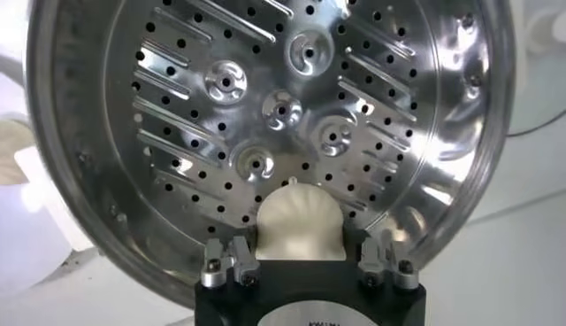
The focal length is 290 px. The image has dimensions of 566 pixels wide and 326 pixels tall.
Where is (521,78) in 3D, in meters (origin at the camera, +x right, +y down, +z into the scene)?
(0.335, -0.122, 0.409)

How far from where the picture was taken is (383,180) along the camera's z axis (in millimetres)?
275

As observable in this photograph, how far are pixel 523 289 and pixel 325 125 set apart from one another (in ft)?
1.76

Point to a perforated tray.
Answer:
(274, 115)

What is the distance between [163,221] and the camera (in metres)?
0.26

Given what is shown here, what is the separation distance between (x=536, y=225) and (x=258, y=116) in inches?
20.65

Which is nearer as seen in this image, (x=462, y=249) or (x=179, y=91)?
(x=179, y=91)

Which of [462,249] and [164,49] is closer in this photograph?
[164,49]

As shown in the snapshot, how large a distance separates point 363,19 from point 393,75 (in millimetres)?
52

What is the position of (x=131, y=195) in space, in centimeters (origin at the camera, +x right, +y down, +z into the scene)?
(-13.0, 2.6, 24.2)

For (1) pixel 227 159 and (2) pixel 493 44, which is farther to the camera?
(1) pixel 227 159

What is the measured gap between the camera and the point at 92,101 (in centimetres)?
20.9

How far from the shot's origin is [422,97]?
0.834 feet

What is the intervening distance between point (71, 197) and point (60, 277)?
33.3 centimetres

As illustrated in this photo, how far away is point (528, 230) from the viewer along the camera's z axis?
48.5cm

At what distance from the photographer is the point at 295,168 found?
0.26 metres

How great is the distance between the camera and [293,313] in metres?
0.12

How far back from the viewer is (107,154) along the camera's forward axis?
0.749ft
